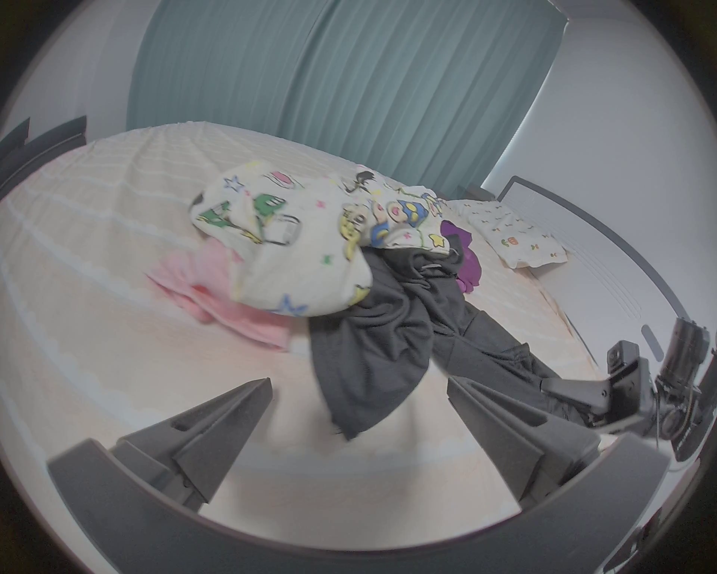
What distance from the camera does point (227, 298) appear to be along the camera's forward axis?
105 millimetres

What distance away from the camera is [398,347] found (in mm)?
147

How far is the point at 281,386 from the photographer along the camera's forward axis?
10.7 cm

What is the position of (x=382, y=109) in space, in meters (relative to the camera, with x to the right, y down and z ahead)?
(0.174, -1.185, 1.010)

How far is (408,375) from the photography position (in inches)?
5.25

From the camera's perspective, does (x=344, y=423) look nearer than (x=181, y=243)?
Yes

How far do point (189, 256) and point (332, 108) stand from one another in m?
1.45

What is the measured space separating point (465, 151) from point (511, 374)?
1.71 metres

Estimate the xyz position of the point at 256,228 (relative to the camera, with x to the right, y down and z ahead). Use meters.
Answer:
(-0.072, -0.042, 0.127)

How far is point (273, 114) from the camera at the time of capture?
968 millimetres

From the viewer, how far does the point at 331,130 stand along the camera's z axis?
1102 millimetres

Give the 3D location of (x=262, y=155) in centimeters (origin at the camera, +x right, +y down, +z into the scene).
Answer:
(-26.7, -37.2, 45.0)

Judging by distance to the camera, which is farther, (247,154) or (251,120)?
(251,120)

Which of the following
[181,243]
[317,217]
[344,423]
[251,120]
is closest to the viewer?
[344,423]

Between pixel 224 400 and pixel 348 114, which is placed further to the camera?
pixel 348 114

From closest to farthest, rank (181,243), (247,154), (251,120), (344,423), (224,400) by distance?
(224,400), (344,423), (181,243), (247,154), (251,120)

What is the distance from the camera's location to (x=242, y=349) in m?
0.11

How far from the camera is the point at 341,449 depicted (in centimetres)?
9.3

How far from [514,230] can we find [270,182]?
1029mm

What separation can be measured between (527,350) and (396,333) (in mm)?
133

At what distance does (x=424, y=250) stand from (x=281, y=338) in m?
0.15

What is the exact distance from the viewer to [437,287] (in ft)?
0.66

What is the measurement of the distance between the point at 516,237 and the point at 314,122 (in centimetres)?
138.5
